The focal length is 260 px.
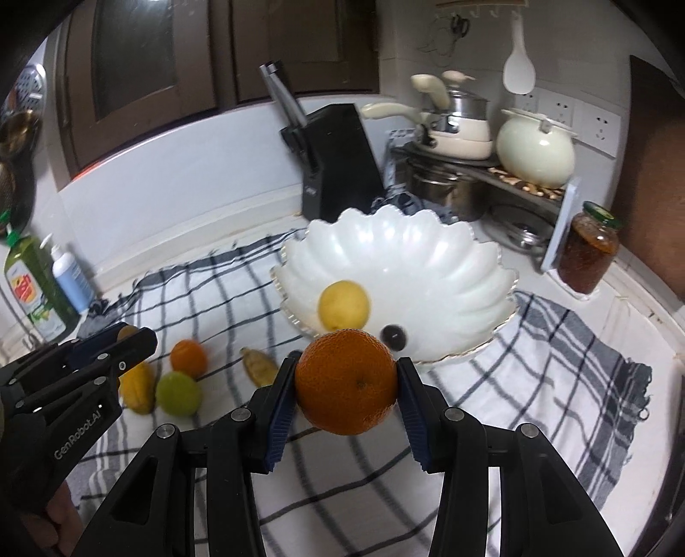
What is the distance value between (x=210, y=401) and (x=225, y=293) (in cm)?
17.6

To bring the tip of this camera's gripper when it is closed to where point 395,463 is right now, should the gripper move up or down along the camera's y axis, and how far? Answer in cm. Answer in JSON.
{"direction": "down", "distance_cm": 10.8}

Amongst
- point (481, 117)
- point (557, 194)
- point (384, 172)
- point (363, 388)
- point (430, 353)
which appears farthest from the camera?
point (384, 172)

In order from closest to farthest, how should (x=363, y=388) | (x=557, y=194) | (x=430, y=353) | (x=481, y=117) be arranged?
(x=363, y=388), (x=430, y=353), (x=557, y=194), (x=481, y=117)

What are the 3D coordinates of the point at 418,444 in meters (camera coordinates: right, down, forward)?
(0.024, 0.050, 0.076)

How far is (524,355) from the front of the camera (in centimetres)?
25.6

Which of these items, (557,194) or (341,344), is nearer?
(341,344)

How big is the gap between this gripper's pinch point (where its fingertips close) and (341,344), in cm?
2.8

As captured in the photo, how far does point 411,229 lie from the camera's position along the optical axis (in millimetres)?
389

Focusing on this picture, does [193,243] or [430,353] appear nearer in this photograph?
[430,353]

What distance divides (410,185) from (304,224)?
0.241m

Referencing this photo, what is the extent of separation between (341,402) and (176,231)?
20.16 inches

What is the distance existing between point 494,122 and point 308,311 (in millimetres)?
594

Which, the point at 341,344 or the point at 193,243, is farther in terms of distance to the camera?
the point at 193,243

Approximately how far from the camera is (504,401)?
221 millimetres

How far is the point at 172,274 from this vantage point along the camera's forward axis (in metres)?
0.404

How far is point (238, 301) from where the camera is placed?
35.1cm

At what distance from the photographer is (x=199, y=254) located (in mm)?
454

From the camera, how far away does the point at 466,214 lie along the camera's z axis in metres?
0.487

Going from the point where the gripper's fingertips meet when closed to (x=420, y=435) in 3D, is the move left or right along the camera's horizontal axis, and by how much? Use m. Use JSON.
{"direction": "right", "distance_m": 0.023}

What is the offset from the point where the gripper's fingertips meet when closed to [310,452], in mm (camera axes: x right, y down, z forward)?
(-33, 102, 72)

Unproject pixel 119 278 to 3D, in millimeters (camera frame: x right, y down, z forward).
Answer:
(-479, -34, 403)

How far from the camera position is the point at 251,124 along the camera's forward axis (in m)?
0.402

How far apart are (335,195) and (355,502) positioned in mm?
457

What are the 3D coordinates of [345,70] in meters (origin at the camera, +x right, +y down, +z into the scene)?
(-0.003, -0.535, 0.462)

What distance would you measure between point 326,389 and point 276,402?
20 millimetres

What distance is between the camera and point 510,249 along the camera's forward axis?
1.415 ft
